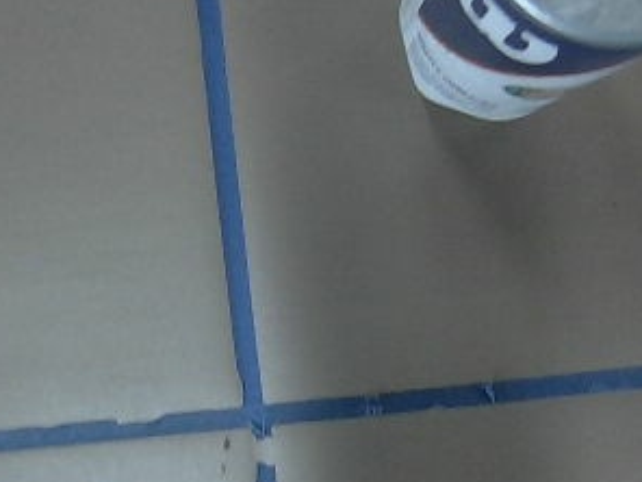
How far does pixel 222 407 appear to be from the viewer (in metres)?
0.446

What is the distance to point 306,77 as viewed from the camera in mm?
442

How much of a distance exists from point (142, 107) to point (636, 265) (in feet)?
0.745

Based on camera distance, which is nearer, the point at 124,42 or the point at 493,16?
the point at 493,16

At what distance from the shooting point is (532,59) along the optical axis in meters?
0.284

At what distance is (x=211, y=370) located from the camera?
446 mm

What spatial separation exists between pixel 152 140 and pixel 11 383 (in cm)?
12.6

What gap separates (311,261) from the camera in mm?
444

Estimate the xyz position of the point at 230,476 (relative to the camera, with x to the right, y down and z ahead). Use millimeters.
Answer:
(-41, 106, 447)

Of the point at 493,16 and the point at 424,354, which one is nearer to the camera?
the point at 493,16

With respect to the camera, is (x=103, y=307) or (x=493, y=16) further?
(x=103, y=307)

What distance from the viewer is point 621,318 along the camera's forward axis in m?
0.445

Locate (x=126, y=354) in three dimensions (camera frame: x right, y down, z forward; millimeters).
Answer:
(-87, 51, 445)

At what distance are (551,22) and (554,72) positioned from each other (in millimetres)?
45

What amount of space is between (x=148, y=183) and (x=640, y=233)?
21.6cm

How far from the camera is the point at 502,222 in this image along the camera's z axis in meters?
0.444

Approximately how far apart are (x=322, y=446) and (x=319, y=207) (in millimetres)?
107

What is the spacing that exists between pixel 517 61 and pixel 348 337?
183 mm

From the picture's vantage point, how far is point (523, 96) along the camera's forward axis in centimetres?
34.2

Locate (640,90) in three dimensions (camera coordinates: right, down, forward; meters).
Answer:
(0.137, -0.064, 0.443)

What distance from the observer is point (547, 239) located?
0.444 m
